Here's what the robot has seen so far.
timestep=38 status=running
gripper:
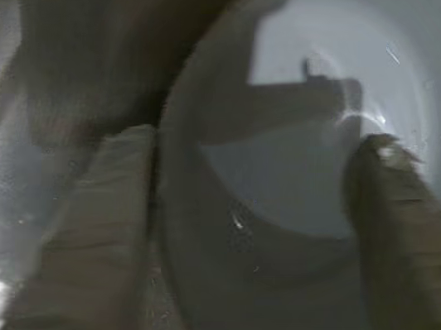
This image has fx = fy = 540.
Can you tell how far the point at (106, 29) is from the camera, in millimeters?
144
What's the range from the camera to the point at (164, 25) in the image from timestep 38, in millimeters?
148
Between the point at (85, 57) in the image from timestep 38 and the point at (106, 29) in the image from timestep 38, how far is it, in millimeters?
9
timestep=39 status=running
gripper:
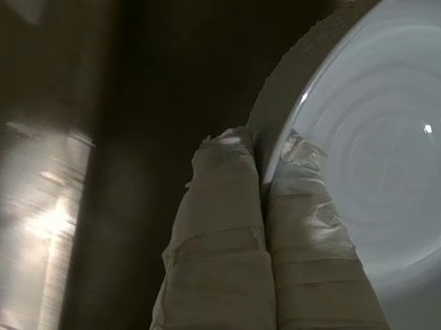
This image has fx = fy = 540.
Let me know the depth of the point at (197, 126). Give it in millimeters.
310
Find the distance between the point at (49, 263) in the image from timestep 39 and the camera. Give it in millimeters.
392
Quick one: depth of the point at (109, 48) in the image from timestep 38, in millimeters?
144
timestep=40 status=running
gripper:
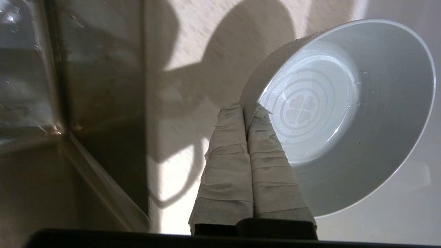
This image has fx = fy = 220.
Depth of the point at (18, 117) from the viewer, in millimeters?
269
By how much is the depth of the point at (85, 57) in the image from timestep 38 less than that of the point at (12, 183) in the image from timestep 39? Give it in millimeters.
229
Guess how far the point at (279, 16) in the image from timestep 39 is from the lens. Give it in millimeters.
275
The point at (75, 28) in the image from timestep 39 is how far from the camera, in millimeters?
393
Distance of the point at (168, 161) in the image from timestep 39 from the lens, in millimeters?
329
